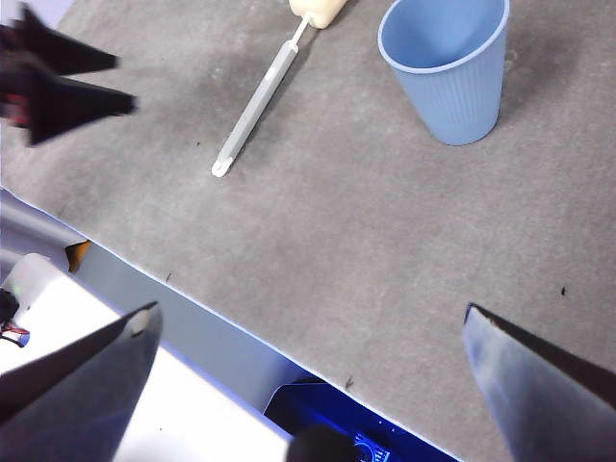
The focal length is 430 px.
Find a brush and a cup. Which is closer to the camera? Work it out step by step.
Brush: pixel (254, 105), depth ≈ 45.1 cm
Cup: pixel (447, 72), depth ≈ 27.5 cm
Comparison: 27.5 < 45.1
Closer: cup
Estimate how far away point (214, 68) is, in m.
0.53
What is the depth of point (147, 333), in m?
0.10
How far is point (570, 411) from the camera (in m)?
0.07
